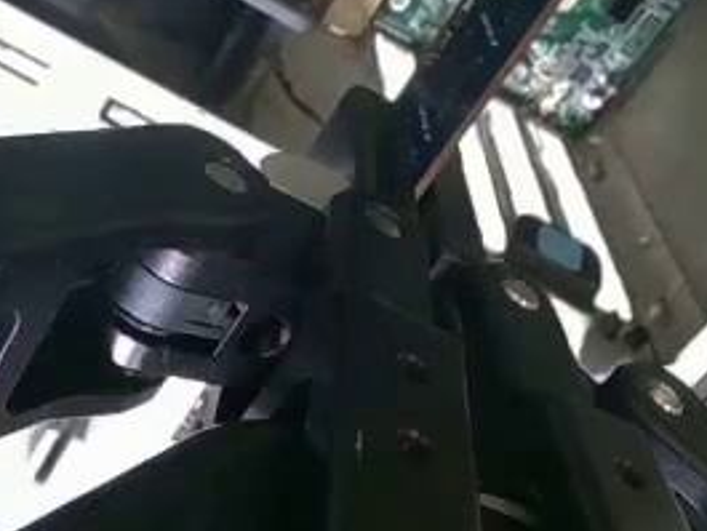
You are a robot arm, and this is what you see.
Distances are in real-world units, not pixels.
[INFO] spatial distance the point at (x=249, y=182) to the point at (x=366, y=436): 41 millimetres.
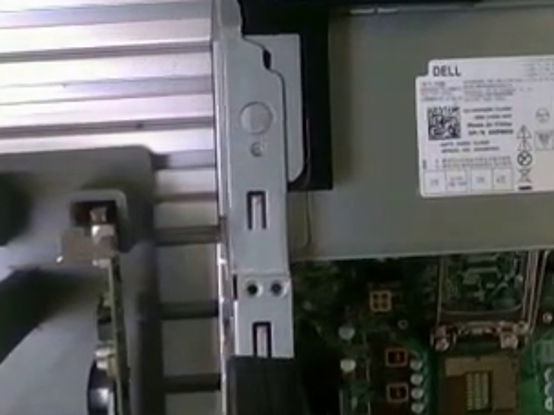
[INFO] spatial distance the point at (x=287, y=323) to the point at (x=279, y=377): 61 millimetres.
